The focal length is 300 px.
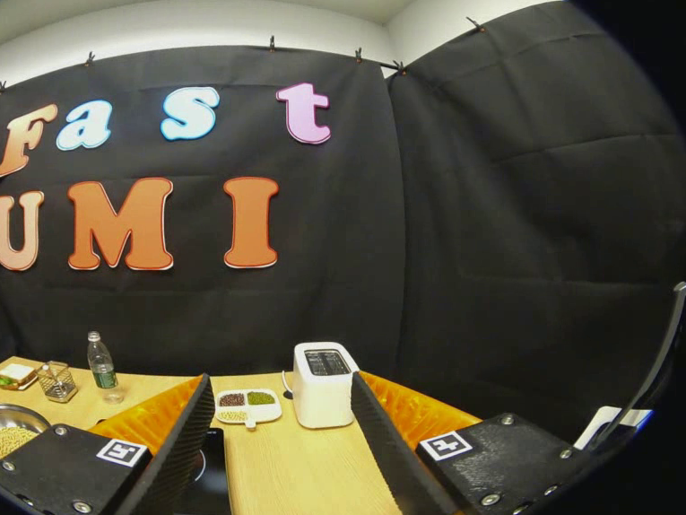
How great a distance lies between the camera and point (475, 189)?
80.9cm

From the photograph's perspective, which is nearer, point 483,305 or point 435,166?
point 483,305

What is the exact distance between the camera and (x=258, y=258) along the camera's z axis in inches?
34.79

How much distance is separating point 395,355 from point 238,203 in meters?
0.88

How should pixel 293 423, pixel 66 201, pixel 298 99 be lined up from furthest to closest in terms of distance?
pixel 298 99 > pixel 66 201 > pixel 293 423

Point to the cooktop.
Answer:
(205, 487)

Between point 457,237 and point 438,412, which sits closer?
point 438,412

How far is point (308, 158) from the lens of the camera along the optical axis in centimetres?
94.0

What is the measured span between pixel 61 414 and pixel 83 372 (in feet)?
0.96

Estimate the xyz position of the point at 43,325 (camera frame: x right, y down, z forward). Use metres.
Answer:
(-1.016, 0.291, 0.561)

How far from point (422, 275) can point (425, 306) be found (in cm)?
12.0

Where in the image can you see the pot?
(2, 431)

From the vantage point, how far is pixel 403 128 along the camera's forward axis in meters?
1.07

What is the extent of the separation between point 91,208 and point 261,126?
2.122ft

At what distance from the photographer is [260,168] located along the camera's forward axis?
87.2cm

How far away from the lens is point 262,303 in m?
0.90

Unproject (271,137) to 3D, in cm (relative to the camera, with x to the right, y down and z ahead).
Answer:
(-22.5, -46.5, 88.4)

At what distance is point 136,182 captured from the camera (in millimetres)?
688

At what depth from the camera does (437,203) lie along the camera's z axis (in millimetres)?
951
